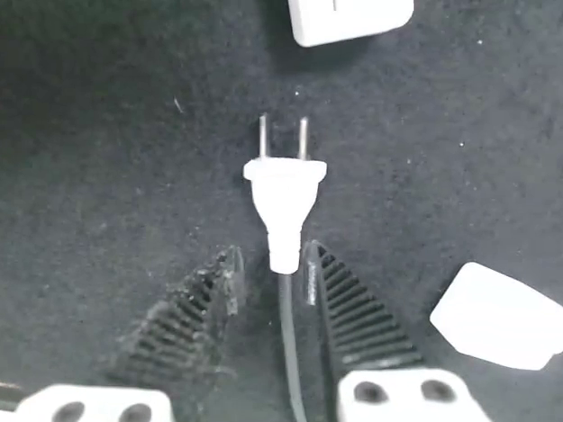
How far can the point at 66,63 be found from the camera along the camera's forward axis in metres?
0.119

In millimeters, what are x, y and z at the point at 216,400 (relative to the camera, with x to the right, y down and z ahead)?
(-27, 78, 168)

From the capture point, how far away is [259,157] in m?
0.133

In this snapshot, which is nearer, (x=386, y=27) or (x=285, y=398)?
(x=386, y=27)

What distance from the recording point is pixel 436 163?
0.146m

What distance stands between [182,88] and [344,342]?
8.7 cm

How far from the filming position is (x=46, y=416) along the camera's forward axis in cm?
6.9

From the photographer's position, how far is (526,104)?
0.468ft

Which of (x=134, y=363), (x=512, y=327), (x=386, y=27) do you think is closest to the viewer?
(x=134, y=363)

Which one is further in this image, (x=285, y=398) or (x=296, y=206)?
(x=285, y=398)

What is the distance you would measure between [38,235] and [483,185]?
15.6 cm

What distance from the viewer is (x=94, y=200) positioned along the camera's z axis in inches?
5.27

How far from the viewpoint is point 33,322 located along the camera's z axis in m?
0.146

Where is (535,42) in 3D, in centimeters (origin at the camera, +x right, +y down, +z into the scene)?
(8.4, -5.6, 13.6)

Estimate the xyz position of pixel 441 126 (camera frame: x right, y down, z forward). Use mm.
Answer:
(55, -29, 141)

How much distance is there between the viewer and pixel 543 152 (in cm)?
15.0

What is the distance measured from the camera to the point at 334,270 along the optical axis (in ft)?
0.372

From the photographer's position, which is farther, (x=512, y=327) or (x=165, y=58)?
(x=512, y=327)

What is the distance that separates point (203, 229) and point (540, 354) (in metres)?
0.139

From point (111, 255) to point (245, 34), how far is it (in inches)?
3.38

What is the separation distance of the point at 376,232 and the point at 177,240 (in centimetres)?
7.2

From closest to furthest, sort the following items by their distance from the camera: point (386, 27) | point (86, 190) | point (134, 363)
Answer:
point (134, 363) → point (386, 27) → point (86, 190)

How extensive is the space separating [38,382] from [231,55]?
5.50 inches
